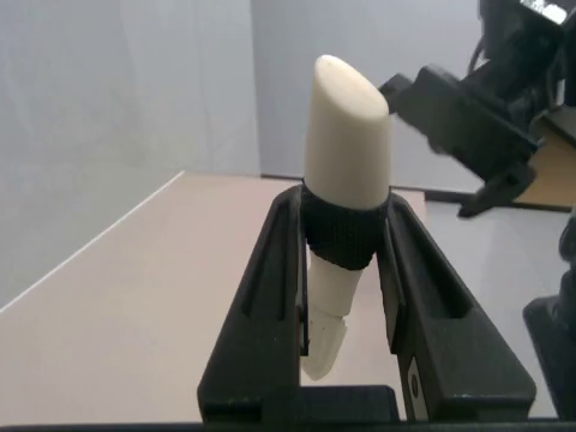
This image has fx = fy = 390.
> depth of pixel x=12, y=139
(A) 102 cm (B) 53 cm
B
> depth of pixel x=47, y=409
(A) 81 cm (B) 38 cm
B
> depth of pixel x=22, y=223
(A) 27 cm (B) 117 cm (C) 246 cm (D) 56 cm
D
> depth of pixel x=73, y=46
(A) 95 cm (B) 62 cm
B
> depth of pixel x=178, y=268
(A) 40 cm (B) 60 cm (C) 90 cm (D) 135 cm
B
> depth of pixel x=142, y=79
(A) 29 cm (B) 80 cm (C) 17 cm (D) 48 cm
B
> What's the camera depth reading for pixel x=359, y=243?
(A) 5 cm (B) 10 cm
B
